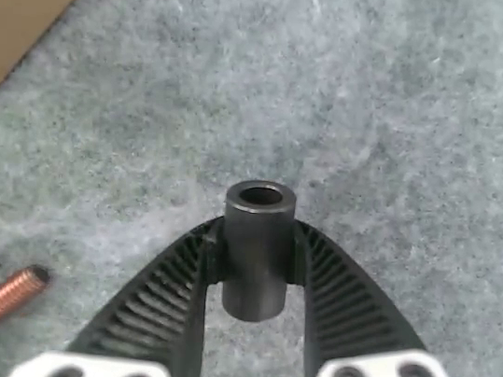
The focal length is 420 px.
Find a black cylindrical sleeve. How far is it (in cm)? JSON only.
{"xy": [258, 261], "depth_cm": 11.4}
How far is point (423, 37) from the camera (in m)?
0.154
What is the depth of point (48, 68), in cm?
14.4
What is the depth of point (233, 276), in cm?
11.8
